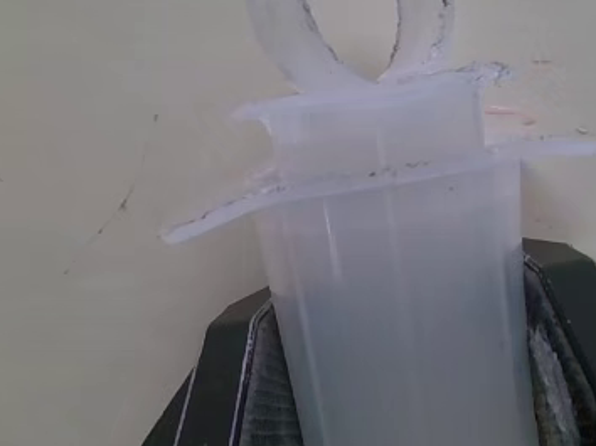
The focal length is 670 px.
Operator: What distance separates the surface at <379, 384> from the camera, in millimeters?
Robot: roughly 81 millimeters
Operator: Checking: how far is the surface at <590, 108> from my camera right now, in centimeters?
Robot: roughly 10.3 centimeters
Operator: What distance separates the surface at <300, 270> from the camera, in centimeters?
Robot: roughly 8.1 centimeters
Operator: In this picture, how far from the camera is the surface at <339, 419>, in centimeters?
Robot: roughly 8.3 centimeters
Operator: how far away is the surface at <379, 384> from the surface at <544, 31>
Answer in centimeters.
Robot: roughly 6.2 centimeters
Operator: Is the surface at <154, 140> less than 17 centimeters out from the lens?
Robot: yes
